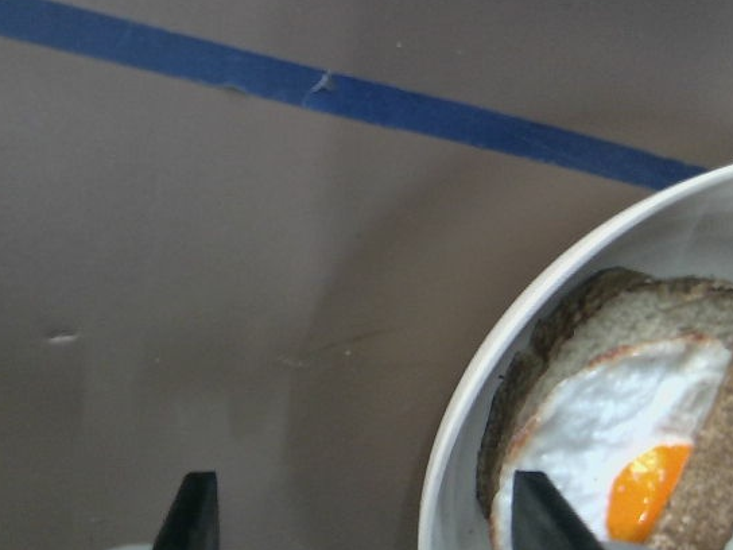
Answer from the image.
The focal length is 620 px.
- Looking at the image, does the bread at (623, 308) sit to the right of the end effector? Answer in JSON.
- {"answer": true}
